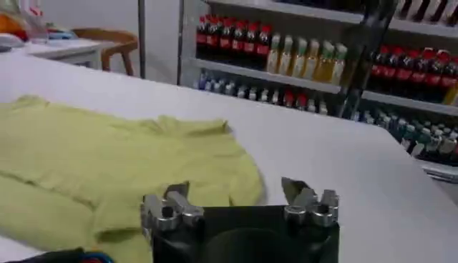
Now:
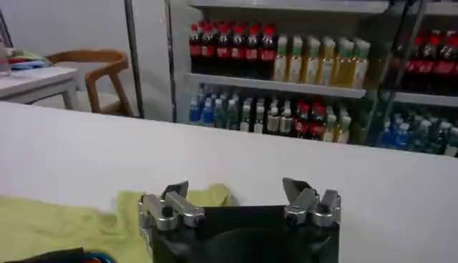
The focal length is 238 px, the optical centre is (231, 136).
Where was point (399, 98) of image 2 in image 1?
[366, 96]
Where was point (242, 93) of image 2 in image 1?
[238, 81]
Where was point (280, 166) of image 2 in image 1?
[260, 117]
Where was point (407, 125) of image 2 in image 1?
[373, 119]
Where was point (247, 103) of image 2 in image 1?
[242, 90]
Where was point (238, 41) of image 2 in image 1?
[239, 34]
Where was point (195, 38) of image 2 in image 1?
[202, 28]
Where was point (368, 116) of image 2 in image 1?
[340, 107]
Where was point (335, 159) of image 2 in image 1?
[297, 118]
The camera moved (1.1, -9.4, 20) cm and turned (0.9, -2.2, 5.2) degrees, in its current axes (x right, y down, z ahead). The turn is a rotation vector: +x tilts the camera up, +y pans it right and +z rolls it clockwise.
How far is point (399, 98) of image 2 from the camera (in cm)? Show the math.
Match in image 1: (366, 96)
Lens distortion: small
With the camera's turn undone = (366, 96) rotated by (-0.9, 2.2, -5.2) degrees = (374, 86)
Disparity in x = 374 - 399 = -25 px
Pixels from centre = 374 - 231 = 143 px
Depth = (focal length * move right - pixels from centre * move ahead) / disparity = (238 * 1.1 - 143 * 20) / (-25) = (261.8 - 2860) / (-25) = -2598.2 / (-25) = 103.9 cm
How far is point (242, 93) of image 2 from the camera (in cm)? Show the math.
Match in image 1: (238, 81)
Lens distortion: small
With the camera's turn undone = (238, 81) rotated by (-0.9, 2.2, -5.2) degrees = (242, 84)
Disparity in y = 84 - 93 = -9 px, too small to triangulate
Depth by eye ≈ 140.8 cm
